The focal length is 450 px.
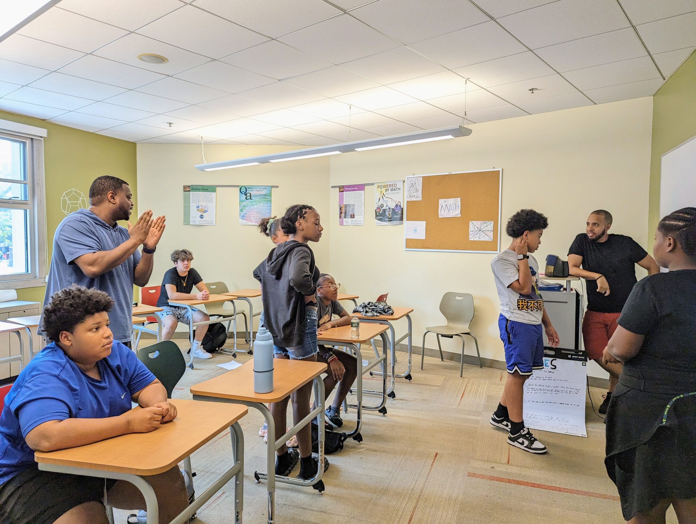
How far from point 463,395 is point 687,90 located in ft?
9.59

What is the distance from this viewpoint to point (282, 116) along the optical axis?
476 centimetres

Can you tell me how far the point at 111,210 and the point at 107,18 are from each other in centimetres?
137

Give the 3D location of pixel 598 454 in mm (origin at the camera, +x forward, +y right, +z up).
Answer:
(2955, 1663, -1274)

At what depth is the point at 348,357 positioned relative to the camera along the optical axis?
327 centimetres

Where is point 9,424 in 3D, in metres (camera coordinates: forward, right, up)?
(1.33, -1.01, -0.48)

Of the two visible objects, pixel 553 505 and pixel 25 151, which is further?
pixel 25 151

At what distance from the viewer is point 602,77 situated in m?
3.53

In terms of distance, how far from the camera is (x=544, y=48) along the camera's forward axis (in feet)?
9.85

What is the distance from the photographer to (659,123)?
376 centimetres

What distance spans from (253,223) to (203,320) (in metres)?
1.64

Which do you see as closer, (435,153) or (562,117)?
(562,117)

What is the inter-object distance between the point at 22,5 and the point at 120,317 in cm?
152

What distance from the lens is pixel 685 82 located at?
3.15 meters

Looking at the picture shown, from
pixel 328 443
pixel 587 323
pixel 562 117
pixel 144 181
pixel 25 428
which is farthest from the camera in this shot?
pixel 144 181

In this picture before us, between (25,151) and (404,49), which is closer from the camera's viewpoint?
(404,49)

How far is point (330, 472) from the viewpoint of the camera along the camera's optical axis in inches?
107

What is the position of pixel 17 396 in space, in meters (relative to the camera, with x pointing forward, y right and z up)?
(1.30, -0.96, -0.39)

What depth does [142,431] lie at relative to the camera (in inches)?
56.6

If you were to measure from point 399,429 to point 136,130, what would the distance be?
474 cm

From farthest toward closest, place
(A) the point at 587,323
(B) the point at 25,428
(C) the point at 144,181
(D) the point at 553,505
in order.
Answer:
1. (C) the point at 144,181
2. (A) the point at 587,323
3. (D) the point at 553,505
4. (B) the point at 25,428

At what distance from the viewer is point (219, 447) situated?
301cm

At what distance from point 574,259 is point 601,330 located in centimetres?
59
